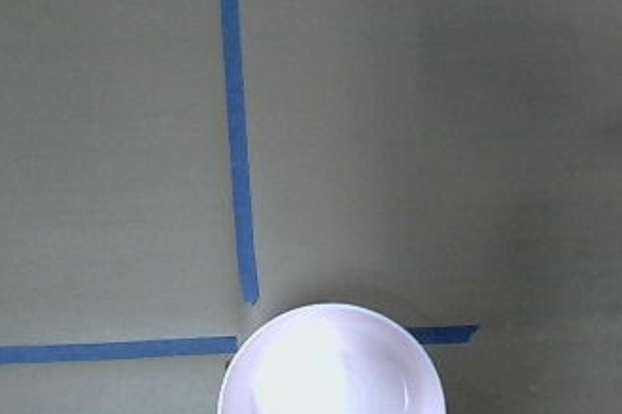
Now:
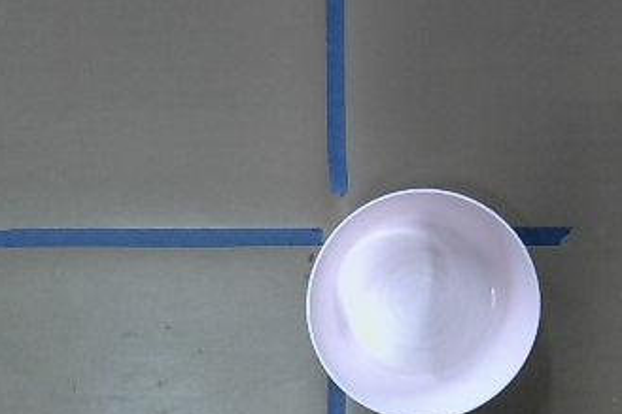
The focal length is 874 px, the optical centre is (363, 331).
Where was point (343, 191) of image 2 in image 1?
[254, 300]
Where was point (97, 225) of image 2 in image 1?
[16, 343]
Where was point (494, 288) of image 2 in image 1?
[406, 389]
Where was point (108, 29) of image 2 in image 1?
[18, 154]
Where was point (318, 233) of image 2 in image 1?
[233, 341]
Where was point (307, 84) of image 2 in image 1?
[214, 198]
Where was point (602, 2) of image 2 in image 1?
[496, 109]
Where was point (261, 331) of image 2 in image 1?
out of view
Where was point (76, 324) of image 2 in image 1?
out of view
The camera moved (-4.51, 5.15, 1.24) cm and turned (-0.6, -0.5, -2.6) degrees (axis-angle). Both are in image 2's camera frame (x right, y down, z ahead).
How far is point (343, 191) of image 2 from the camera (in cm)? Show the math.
Same point in image 1: (254, 300)
Lens distortion: small
Without the rotation = (254, 300) rotated by (0.6, 0.5, 2.6) degrees = (263, 286)
Disparity in y = 286 - 191 = 95 px
Pixels from centre = 286 - 331 = -45 px
Depth = (focal length · move down - pixels from centre · move ahead) / disparity = (874 · 5.15 - (-45) · 1.24) / 95 = (4501.1 - (-55.8)) / 95 = 4556.9 / 95 = 48.0 cm
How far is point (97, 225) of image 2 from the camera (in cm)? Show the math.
Same point in image 1: (16, 343)
Lens distortion: small
Without the rotation = (16, 343) rotated by (0.6, 0.5, 2.6) degrees = (25, 318)
Disparity in y = 318 - 225 = 93 px
Pixels from centre = 318 - 331 = -13 px
Depth = (focal length · move down - pixels from centre · move ahead) / disparity = (874 · 5.15 - (-13) · 1.24) / 93 = (4501.1 - (-16.12)) / 93 = 4517.22 / 93 = 48.6 cm
